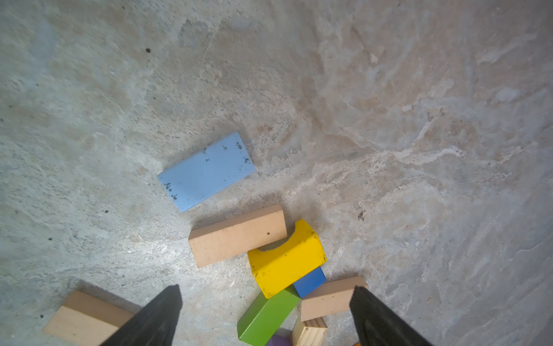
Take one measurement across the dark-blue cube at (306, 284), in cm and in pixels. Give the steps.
Real size ≈ 2.9 cm
Edge pixels: (297, 291), (323, 273)
Apparent size = √((323 - 297)² + (291 - 273)²) = 32 px
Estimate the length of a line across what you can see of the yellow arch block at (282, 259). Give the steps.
Real size ≈ 5.8 cm
Edge pixels: (254, 277), (318, 238)
Apparent size = √((318 - 254)² + (277 - 238)²) = 75 px
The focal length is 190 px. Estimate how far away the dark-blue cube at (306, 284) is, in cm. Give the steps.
Depth = focal length · real size / apparent size = 190 · 2.9 / 32 = 17.2 cm
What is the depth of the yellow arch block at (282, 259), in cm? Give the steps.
Depth = focal length · real size / apparent size = 190 · 5.8 / 75 = 14.7 cm
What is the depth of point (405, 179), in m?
0.20
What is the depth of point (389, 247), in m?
0.21
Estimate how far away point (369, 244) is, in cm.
20.7
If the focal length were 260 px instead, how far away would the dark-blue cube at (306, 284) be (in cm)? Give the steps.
Depth = focal length · real size / apparent size = 260 · 2.9 / 32 = 23.6 cm
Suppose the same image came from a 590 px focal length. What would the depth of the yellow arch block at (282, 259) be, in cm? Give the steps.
Depth = focal length · real size / apparent size = 590 · 5.8 / 75 = 45.6 cm
